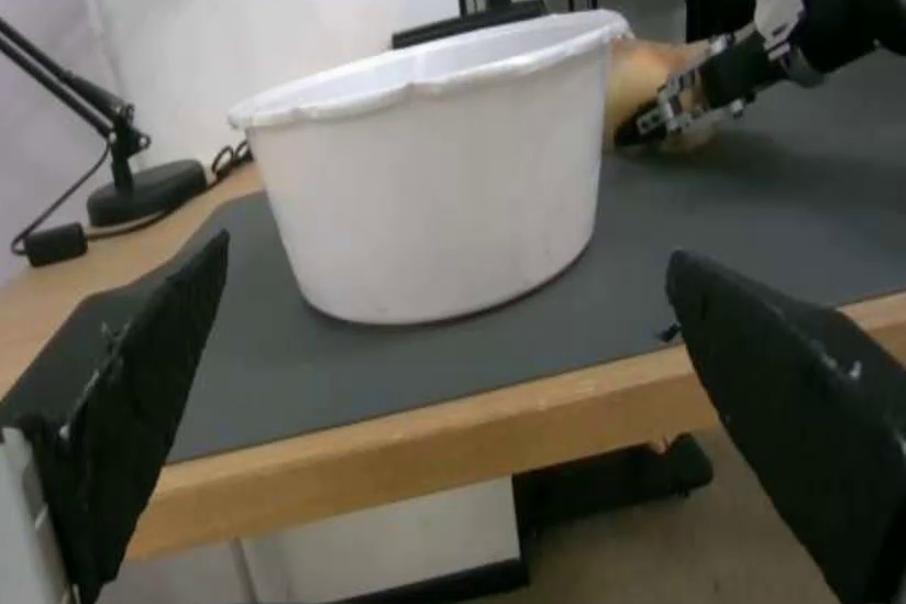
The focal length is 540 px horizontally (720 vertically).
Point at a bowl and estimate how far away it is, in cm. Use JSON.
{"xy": [438, 180], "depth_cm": 24.4}
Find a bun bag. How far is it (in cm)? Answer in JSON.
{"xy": [648, 78], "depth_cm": 40.7}
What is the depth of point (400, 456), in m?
0.227
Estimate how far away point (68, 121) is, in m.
0.810
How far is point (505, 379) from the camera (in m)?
0.236
